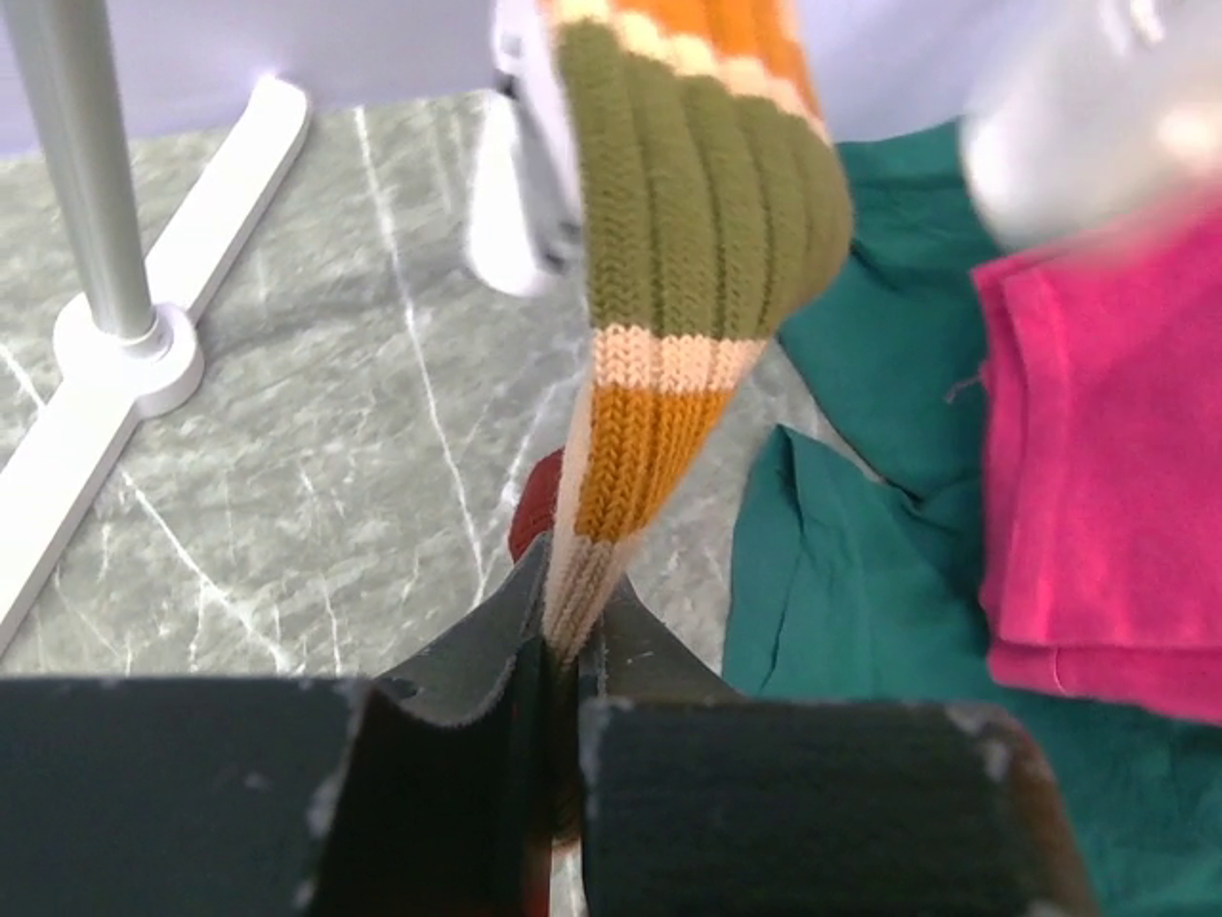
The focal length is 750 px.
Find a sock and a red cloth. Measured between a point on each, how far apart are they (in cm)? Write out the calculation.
Sock: at (707, 268), depth ≈ 7.2 cm
Red cloth: at (1100, 593), depth ≈ 33.4 cm
Offset in the image plane ≈ 22.7 cm
Depth offset = 33.4 - 7.2 = 26.2 cm
Distance = √(offset in the image plane² + depth offset²) = √(22.7² + 26.2²) = 34.7 cm
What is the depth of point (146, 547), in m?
0.338
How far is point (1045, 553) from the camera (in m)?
0.363
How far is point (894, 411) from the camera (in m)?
0.521
